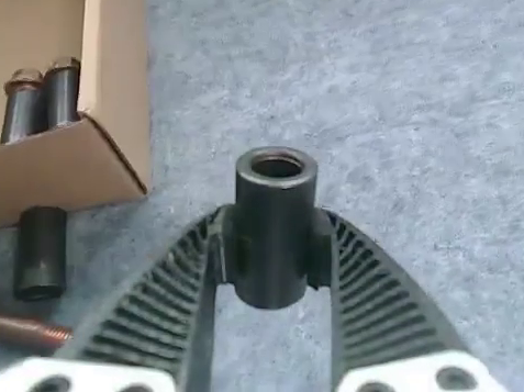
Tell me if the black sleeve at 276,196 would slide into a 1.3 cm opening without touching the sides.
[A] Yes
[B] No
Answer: B
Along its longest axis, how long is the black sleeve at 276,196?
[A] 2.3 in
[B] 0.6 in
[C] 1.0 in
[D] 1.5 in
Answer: D
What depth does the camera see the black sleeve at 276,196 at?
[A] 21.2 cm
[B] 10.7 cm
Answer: B
